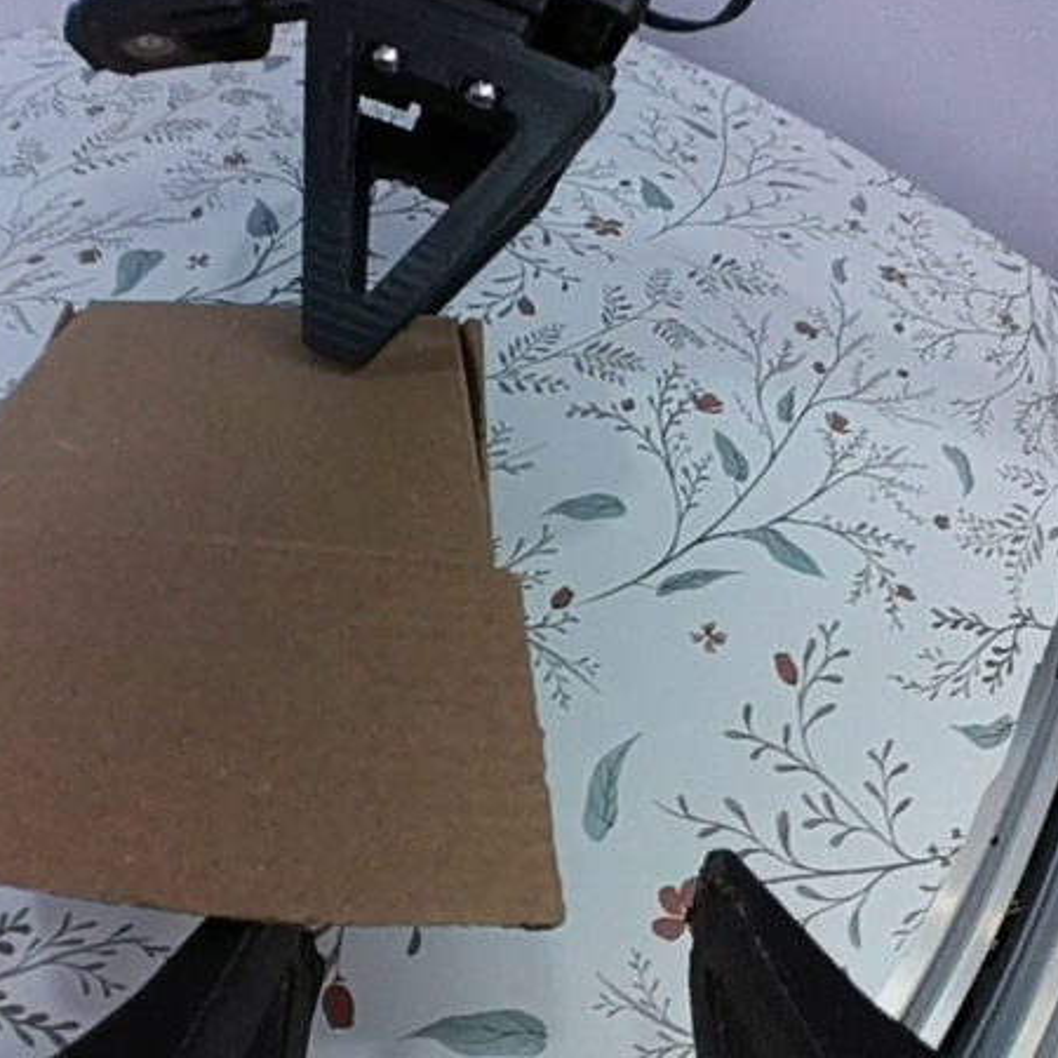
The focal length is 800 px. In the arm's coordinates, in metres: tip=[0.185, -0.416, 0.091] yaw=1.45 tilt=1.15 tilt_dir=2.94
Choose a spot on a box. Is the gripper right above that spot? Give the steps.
Box: pixel (184, 652)
Where the gripper would land: (501, 895)
Offset right in the picture: about -0.042 m
Offset up in the picture: about 0.024 m
Picture right, in the arm's axes = (cos(yaw), sin(yaw)) = (cos(1.45), sin(1.45)) = (0.121, 0.993)
Picture up, in the arm's axes = (-sin(yaw), cos(yaw)) = (-0.993, 0.121)
Move = offset right * picture right + offset up * picture up = -0.042 * (0.121, 0.993) + 0.024 * (-0.993, 0.121) = (-0.029, -0.039) m
New position = tip + move = (0.185, -0.416) + (-0.029, -0.039) = (0.156, -0.455) m
Distance to move = sqrt((-0.029)^2 + (-0.039)^2) = 0.049 m
Lined up (within 0.02 m)? 0.049 >= 0.02, so no
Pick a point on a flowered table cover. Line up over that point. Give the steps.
Flowered table cover: pixel (800, 417)
Where the gripper would land: (501, 895)
Offset right in the picture: about 0.131 m
Offset up in the picture: about 0.191 m
Picture right, in the arm's axes = (cos(yaw), sin(yaw)) = (cos(1.45), sin(1.45)) = (0.121, 0.993)
Picture up, in the arm's axes = (-sin(yaw), cos(yaw)) = (-0.993, 0.121)
Move = offset right * picture right + offset up * picture up = 0.131 * (0.121, 0.993) + 0.191 * (-0.993, 0.121) = (-0.174, 0.153) m
New position = tip + move = (0.185, -0.416) + (-0.174, 0.153) = (0.011, -0.263) m
Distance to move = sqrt((-0.174)^2 + 0.153^2) = 0.232 m
Already lined up (within 0.02 m)? 0.232 >= 0.02, so no
